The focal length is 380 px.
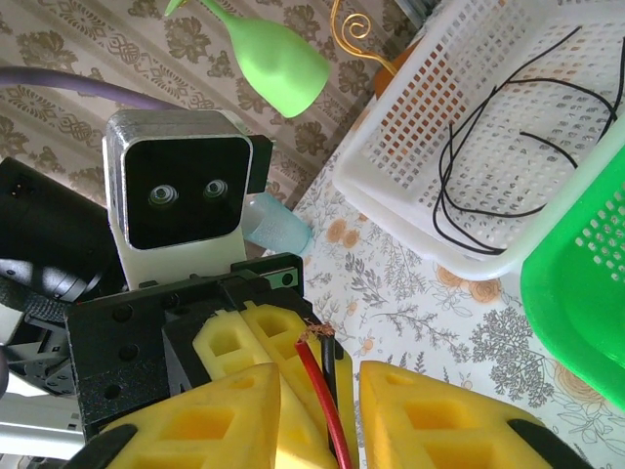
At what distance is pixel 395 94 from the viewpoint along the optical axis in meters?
0.439

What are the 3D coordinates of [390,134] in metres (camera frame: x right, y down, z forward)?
(0.089, -0.118, 0.452)

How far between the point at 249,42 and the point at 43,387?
0.353 m

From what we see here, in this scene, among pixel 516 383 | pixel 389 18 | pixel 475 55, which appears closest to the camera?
pixel 516 383

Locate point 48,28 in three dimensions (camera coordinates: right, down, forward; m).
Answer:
(-0.370, -0.284, 0.522)

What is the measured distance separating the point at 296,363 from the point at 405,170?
38.9 cm

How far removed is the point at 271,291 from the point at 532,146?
35.7 centimetres

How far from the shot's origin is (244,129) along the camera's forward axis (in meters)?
0.131

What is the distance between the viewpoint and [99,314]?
0.124 metres

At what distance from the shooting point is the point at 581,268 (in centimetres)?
24.7

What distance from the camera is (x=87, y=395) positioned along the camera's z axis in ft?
0.422

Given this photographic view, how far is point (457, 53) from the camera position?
17.24 inches

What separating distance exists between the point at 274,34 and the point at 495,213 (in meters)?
0.293

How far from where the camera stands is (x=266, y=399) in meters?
0.072

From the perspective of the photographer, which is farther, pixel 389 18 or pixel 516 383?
pixel 389 18

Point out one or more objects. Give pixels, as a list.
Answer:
- red cable (314,376)

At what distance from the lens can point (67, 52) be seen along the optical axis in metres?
0.541

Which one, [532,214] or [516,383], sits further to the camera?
[532,214]
